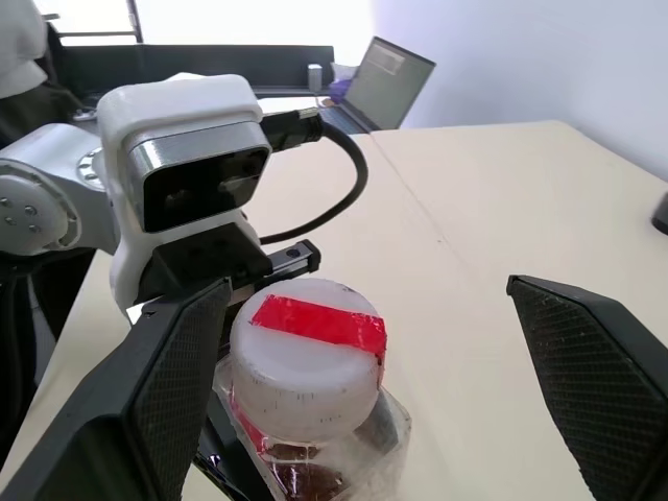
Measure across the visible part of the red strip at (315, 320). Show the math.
Actual size ≈ 3.2 cm
Opposite edges: (262, 304), (385, 342)
Apparent size = √((385 - 262)² + (342 - 304)²) = 129 px
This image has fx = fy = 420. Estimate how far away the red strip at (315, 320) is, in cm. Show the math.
Distance from the camera = focal length · actual size / apparent size = 420 · 3.2 / 129 = 10.4 cm
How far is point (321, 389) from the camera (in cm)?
8.9
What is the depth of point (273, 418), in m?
0.093
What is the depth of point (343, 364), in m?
0.093
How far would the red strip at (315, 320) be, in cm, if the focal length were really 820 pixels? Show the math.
Distance from the camera = focal length · actual size / apparent size = 820 · 3.2 / 129 = 20.3 cm
